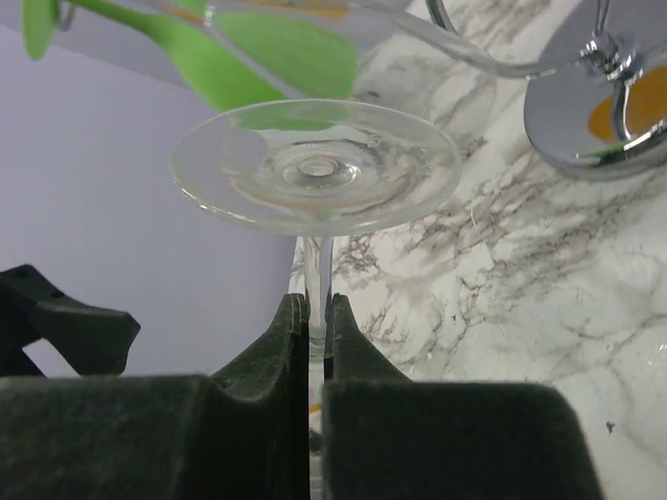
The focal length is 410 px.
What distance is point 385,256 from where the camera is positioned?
0.510m

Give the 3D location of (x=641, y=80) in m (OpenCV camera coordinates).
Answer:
(0.180, -0.102, 0.239)

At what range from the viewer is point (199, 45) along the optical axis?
0.220 meters

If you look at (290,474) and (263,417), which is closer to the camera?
(263,417)

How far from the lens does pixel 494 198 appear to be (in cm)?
35.8

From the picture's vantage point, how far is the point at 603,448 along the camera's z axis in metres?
0.227

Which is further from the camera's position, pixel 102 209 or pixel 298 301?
pixel 102 209

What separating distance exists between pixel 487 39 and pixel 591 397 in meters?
0.363

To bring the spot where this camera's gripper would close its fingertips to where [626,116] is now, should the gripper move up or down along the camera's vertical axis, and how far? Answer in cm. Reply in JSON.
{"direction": "up", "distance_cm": 10.2}

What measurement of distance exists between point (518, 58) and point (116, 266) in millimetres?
727

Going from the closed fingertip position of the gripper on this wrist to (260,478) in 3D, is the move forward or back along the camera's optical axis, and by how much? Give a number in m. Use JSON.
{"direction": "back", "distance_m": 0.094}

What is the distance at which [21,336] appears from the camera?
0.845 ft

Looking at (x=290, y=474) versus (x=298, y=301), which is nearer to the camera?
(x=290, y=474)

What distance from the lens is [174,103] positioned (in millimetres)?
878

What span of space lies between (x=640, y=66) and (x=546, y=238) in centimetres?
11.9

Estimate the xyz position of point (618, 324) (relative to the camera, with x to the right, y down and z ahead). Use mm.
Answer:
(165, 42, 236)

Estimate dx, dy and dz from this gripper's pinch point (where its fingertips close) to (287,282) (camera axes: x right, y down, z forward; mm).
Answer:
(-103, 46, 750)

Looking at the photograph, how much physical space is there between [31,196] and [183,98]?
0.359 meters

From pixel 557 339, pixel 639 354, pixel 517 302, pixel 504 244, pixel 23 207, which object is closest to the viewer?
pixel 639 354

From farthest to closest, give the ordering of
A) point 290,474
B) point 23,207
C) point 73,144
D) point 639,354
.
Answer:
1. point 73,144
2. point 23,207
3. point 639,354
4. point 290,474

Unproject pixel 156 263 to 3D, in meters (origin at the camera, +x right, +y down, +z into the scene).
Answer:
(-0.350, 0.019, 0.792)

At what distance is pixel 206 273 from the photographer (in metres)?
0.830

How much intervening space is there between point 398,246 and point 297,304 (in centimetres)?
36.9

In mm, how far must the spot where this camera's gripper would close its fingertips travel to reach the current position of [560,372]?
197

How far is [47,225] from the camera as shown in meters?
0.726

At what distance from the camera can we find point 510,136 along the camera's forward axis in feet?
1.173

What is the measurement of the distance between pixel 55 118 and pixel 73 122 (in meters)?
0.029
